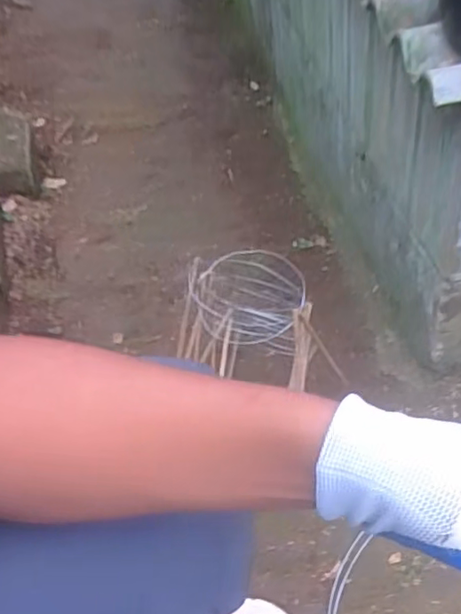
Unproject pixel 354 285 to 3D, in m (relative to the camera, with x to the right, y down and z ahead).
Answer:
(0.208, -0.030, 0.978)

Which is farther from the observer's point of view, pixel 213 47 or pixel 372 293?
pixel 213 47

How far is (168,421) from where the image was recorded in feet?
0.909

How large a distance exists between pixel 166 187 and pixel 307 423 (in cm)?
101.3

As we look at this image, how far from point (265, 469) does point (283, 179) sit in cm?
97.7

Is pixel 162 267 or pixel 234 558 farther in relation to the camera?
pixel 162 267

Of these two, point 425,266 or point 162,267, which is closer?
point 425,266

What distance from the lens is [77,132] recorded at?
1.385 metres

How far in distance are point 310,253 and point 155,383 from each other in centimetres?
79.3

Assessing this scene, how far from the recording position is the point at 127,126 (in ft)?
4.385

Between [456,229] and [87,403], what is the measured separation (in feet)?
1.581

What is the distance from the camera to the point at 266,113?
1.326m

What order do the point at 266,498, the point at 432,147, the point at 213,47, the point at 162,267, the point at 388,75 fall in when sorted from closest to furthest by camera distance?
the point at 266,498 < the point at 432,147 < the point at 388,75 < the point at 162,267 < the point at 213,47

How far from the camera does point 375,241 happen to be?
941 millimetres

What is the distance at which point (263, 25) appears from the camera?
128.9 cm

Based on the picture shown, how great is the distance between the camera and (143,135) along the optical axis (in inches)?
51.77

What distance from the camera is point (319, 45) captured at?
0.974 m

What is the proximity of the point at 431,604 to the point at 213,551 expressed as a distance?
40.5cm

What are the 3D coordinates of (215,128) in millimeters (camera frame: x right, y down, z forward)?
(-14, -337, 1317)

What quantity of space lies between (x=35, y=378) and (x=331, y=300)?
28.52 inches

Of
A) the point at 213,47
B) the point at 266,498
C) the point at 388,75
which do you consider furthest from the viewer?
the point at 213,47

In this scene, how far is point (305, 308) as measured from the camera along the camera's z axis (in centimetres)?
75.0

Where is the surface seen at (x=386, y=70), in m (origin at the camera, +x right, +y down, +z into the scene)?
(0.183, -0.257, 0.717)
